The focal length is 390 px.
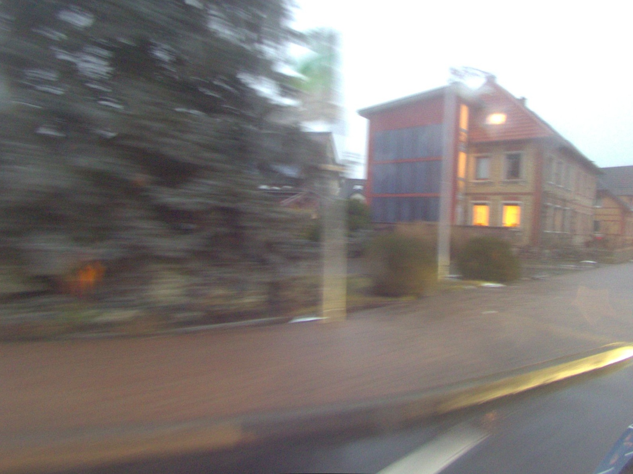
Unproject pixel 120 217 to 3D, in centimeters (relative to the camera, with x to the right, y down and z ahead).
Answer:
(-324, -32, 656)

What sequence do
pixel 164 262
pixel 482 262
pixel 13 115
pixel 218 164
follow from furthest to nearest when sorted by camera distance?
pixel 482 262 > pixel 218 164 > pixel 164 262 > pixel 13 115

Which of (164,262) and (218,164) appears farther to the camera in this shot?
(218,164)

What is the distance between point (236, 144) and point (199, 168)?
1.06 meters

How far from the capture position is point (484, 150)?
24999 mm

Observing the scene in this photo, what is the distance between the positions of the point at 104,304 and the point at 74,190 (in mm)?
1727

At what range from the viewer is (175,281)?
6.79 m

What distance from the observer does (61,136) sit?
6.21 meters

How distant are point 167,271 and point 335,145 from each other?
359 centimetres

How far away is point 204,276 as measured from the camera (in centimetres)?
719

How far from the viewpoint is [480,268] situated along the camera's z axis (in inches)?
427

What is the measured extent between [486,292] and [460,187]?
17.9m

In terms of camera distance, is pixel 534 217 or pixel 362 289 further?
pixel 534 217

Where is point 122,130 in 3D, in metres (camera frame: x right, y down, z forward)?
(-2.87, -1.52, 5.90)

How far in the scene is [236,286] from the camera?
737cm

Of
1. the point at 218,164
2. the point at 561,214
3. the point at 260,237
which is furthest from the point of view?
the point at 561,214

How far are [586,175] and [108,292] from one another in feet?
115

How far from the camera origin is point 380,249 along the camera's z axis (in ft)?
27.5

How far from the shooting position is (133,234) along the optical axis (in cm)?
649

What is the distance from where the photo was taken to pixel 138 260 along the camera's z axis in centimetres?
686

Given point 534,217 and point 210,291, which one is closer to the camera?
point 210,291

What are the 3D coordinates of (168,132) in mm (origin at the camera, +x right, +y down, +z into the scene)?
(-2335, -1581, 6241)

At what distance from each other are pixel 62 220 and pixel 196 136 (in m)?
2.47
